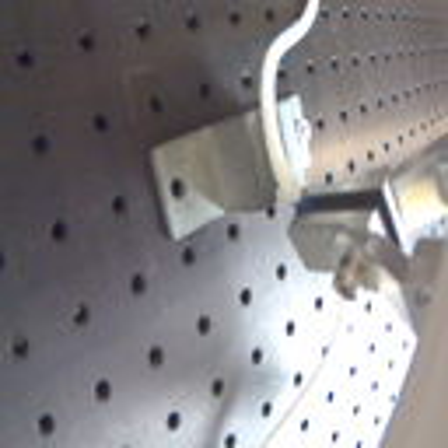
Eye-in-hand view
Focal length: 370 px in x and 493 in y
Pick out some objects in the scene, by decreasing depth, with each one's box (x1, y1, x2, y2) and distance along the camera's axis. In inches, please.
metal angle bracket: [150, 94, 312, 242]; 6.2 in
white cable: [259, 0, 318, 203]; 5.7 in

